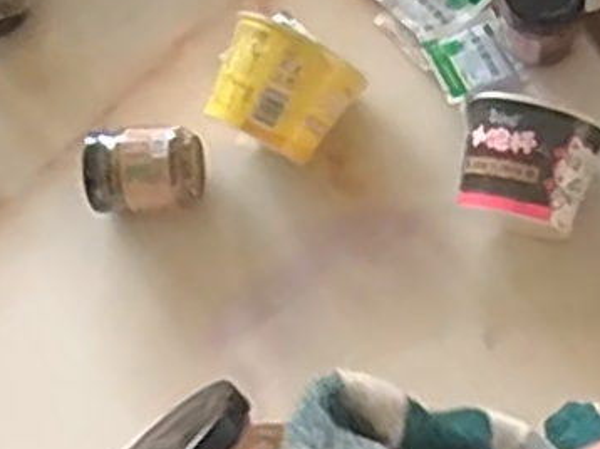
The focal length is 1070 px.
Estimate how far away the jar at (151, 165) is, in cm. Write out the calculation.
Edge pixels: (81, 171), (205, 171)
Real size ~ 8.6 cm
Size in pixels = 205 - 81 = 124 px
Distance = focal length * real size / size in pixels = 1070 * 8.6 / 124 = 74.2 cm
